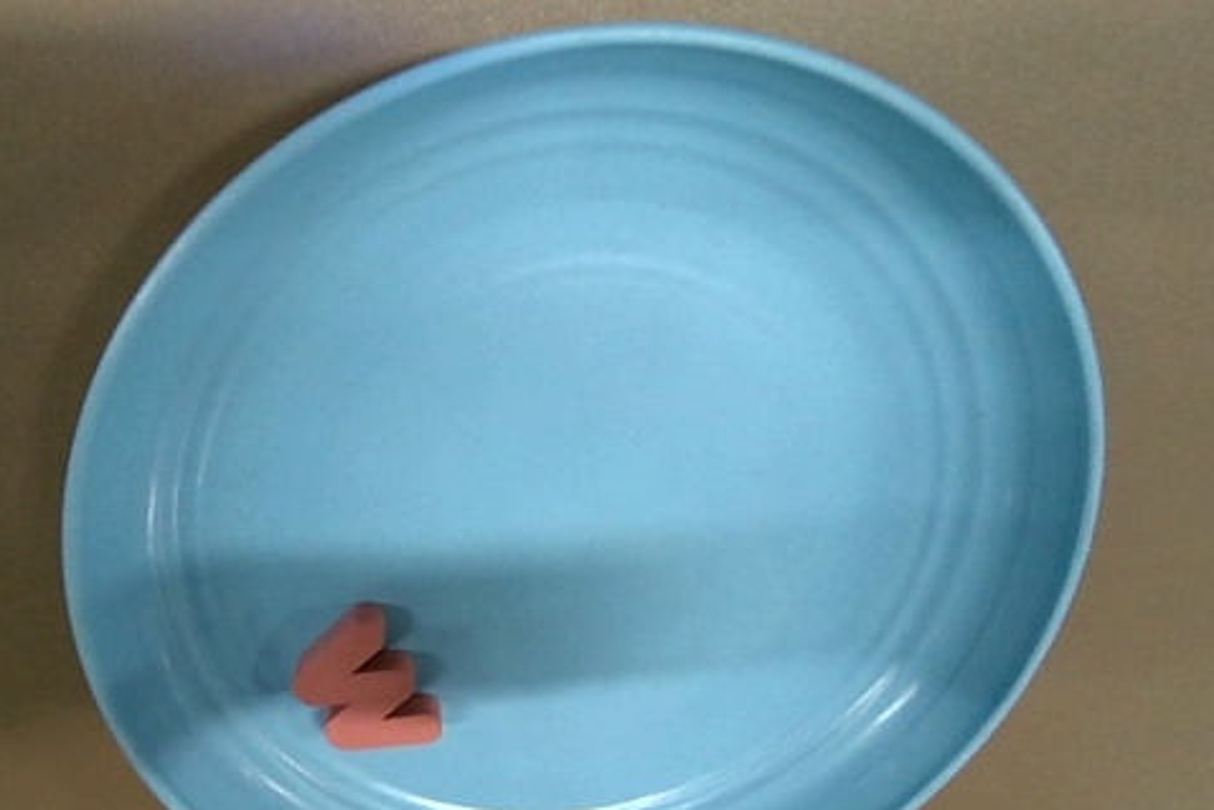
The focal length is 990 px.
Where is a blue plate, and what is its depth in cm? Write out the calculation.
Position in the image: (648, 359)
Endpoints: (95, 685), (1072, 285)
Apparent span = √((1072 - 95)² + (685 - 285)²) = 1056 px
Real span ≈ 19.1 cm
Depth = focal length · real span / apparent span = 990 · 19.1 / 1056 = 17.9 cm
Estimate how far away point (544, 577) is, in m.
0.21
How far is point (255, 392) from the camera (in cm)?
17.9
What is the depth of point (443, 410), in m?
0.19
